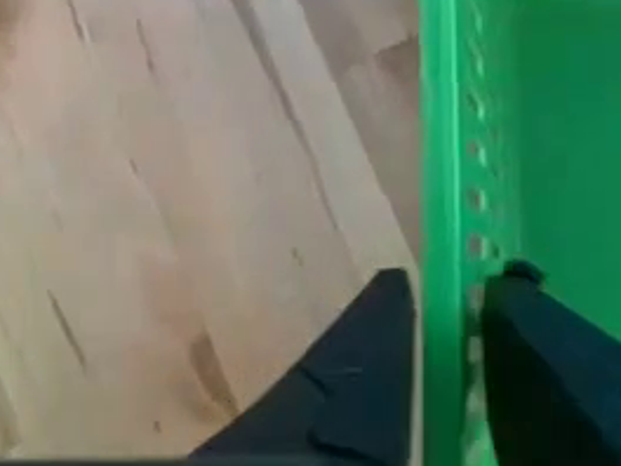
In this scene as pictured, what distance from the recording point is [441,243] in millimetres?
90

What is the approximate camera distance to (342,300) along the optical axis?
15.4 cm

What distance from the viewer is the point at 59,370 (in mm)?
164

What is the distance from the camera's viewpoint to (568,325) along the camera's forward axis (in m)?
0.08

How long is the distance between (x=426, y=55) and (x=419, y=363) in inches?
1.46

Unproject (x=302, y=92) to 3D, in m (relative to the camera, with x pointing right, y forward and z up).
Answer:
(-0.001, 0.158, 0.029)

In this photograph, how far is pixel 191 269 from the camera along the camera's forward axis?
0.16 m

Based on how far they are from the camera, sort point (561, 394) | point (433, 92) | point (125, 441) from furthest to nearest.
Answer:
point (125, 441)
point (433, 92)
point (561, 394)

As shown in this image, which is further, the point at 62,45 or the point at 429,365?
the point at 62,45

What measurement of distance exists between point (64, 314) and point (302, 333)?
0.164 feet

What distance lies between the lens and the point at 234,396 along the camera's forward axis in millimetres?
157

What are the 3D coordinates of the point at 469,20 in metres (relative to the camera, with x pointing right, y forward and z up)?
(0.022, 0.103, 0.030)

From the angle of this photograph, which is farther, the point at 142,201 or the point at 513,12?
the point at 142,201

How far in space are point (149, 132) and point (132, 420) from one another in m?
0.06

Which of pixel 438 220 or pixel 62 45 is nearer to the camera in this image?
pixel 438 220

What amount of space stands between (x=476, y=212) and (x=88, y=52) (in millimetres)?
103

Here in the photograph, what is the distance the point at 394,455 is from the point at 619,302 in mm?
89

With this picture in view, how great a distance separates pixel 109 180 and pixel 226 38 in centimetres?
3.9

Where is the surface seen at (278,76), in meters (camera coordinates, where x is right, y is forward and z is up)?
(-0.006, 0.159, 0.033)

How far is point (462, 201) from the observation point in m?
0.09

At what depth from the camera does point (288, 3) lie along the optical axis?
16.0 centimetres

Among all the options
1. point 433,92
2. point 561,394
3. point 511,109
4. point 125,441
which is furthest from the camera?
point 125,441

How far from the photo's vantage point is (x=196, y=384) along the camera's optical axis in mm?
158
